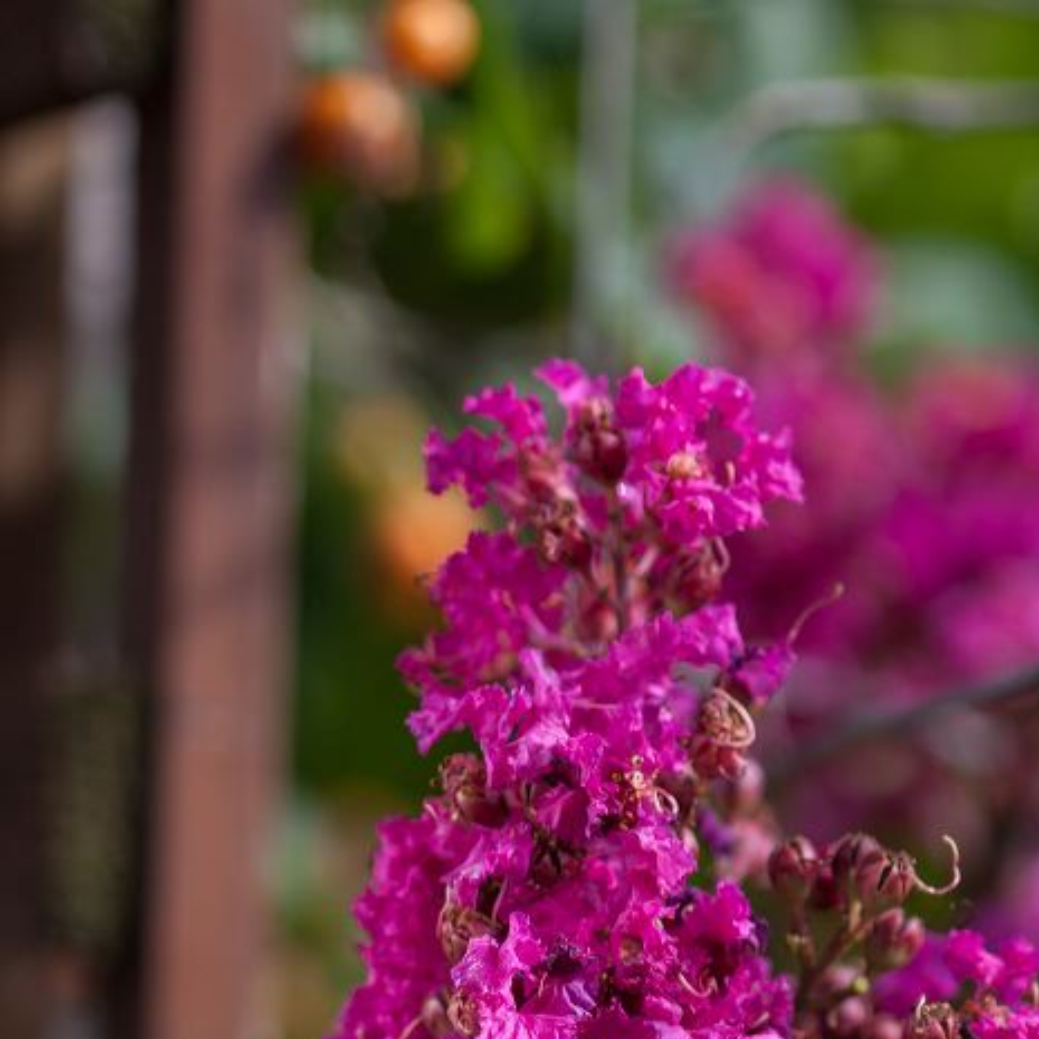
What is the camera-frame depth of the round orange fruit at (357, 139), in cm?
133.1
